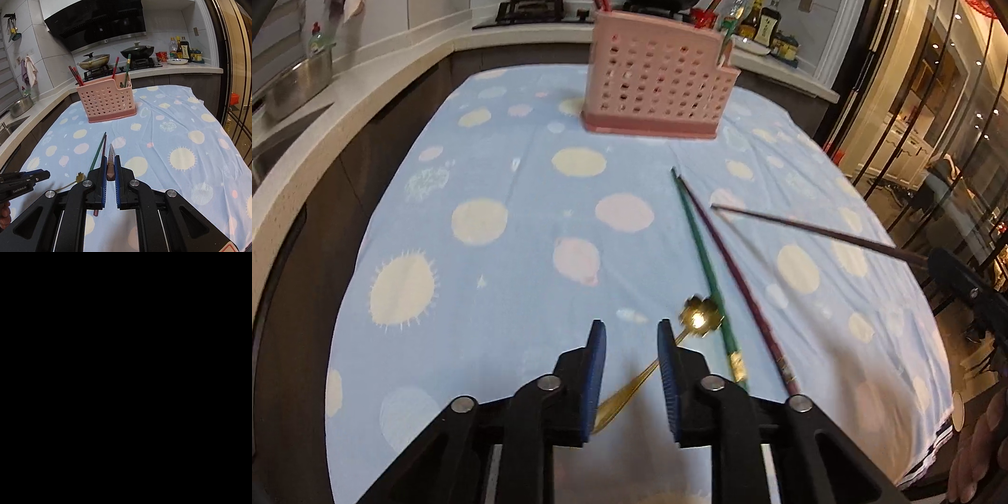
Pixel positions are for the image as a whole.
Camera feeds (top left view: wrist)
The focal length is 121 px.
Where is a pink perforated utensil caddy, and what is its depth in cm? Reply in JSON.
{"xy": [108, 99], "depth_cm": 39.6}
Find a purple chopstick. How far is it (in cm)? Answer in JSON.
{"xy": [103, 145], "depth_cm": 33.6}
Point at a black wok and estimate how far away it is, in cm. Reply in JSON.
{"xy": [138, 50], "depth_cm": 81.3}
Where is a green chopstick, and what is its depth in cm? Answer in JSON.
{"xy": [97, 153], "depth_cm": 31.8}
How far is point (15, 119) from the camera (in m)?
0.79
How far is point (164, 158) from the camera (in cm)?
24.7
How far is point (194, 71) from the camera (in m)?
0.65
